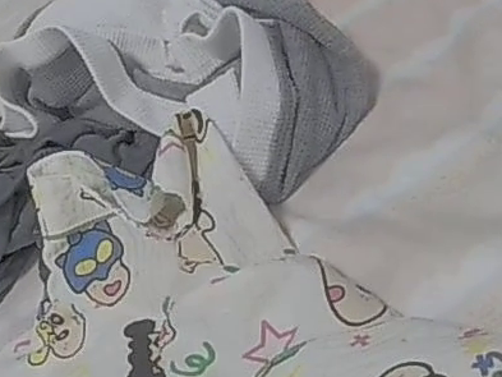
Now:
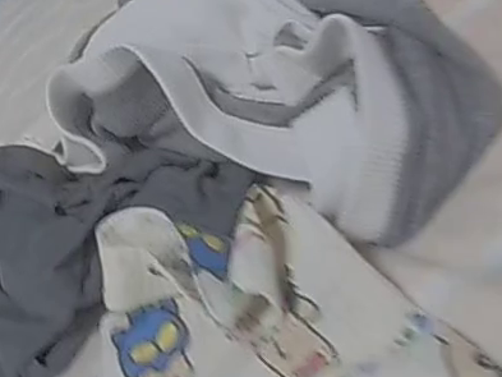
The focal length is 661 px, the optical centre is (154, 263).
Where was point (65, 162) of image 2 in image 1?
[2, 128]
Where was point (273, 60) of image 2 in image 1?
[182, 45]
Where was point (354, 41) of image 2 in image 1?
[244, 31]
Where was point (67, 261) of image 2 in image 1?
out of view
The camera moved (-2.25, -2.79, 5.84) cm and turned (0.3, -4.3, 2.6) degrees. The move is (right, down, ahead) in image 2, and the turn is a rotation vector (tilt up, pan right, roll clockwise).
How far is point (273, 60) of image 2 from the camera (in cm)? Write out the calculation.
Same point in image 1: (182, 45)
Lens distortion: too large to triangulate
Depth by eye ~ 33.2 cm
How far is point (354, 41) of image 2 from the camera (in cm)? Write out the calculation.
Same point in image 1: (244, 31)
Lens distortion: too large to triangulate
Depth by eye ~ 28.5 cm
